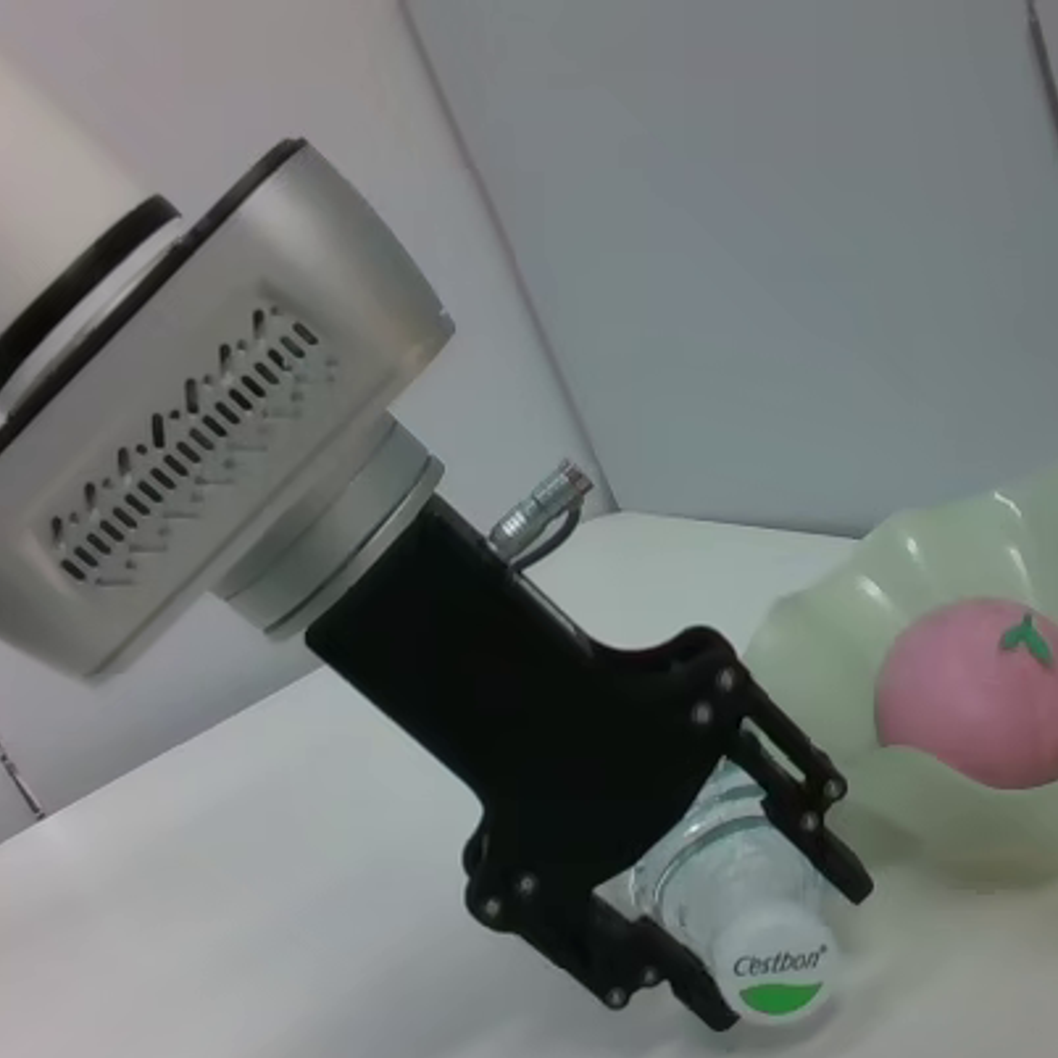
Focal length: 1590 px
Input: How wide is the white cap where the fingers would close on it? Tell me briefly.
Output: Probably around 3.0 cm.
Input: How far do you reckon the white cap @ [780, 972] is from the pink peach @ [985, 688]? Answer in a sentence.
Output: My estimate is 11.1 cm.
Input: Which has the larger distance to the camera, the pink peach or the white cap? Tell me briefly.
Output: the pink peach
